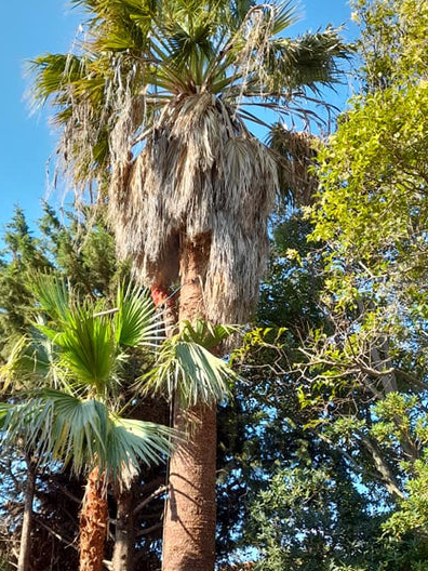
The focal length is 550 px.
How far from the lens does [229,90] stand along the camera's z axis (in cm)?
900

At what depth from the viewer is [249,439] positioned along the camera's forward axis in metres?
10.2

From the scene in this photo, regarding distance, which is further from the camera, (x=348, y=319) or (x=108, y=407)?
(x=348, y=319)

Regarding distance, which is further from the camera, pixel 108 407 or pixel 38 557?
pixel 38 557

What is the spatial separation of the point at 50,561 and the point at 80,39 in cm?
948

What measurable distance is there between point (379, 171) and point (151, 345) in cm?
342

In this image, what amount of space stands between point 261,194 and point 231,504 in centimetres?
578

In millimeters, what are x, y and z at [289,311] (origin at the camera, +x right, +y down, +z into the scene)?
(1460, 527, 10873)

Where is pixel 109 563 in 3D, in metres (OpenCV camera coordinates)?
(-1.89, 5.04, 9.63)

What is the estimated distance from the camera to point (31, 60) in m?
8.86

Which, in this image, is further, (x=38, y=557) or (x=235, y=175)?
(x=38, y=557)

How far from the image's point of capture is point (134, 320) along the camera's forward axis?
736cm

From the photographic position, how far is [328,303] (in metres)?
8.27

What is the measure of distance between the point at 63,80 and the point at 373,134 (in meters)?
5.14

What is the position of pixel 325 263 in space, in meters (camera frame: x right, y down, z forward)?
(1.74, -0.33, 8.79)

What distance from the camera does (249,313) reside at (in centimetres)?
791

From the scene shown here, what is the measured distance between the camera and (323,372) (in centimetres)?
790

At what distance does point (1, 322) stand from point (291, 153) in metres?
6.33

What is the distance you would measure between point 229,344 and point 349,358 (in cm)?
176

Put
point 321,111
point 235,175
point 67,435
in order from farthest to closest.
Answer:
point 321,111 > point 235,175 > point 67,435

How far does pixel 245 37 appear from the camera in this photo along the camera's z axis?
8.05 m

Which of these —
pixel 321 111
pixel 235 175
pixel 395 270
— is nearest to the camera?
pixel 395 270

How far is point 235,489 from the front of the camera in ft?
33.7
